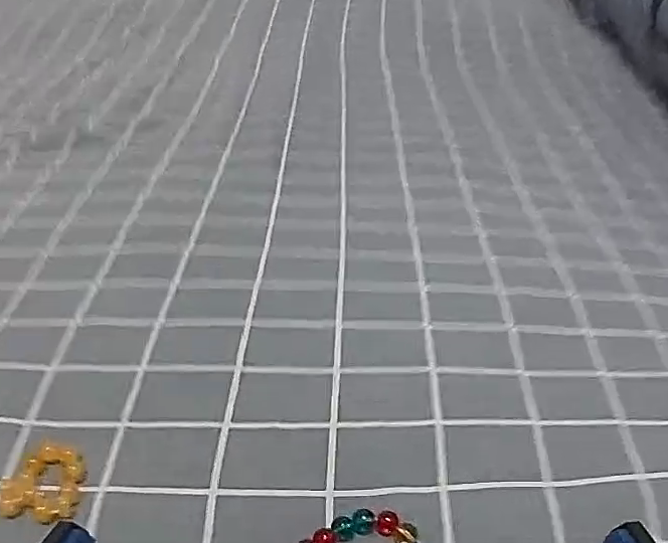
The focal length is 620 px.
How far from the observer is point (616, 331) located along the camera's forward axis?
13.77 inches

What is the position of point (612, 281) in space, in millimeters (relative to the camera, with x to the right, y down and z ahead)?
(190, 2, 397)

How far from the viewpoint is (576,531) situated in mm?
236

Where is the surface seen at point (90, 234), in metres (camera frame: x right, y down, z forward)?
(-0.168, -0.029, 0.406)

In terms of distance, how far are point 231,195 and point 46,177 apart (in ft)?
0.54

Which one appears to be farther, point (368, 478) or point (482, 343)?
point (482, 343)

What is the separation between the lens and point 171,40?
0.74m

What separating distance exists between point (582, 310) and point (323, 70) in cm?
43.8

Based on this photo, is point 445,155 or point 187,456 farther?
point 445,155

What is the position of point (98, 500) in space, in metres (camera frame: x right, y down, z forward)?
(-0.101, 0.094, 0.237)

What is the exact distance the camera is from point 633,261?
0.42 metres

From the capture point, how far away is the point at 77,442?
261 mm

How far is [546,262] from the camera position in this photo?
0.41 metres

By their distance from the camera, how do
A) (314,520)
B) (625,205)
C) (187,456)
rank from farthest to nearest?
(625,205), (187,456), (314,520)

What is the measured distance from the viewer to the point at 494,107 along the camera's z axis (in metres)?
0.64

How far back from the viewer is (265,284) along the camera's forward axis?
37.0cm

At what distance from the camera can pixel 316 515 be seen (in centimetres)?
23.9

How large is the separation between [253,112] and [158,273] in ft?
0.88

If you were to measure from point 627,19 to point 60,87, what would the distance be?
729mm

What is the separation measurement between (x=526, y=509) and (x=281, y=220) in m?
0.26

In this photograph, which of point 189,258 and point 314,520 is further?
point 189,258

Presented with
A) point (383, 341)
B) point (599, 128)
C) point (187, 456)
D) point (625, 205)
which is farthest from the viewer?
point (599, 128)
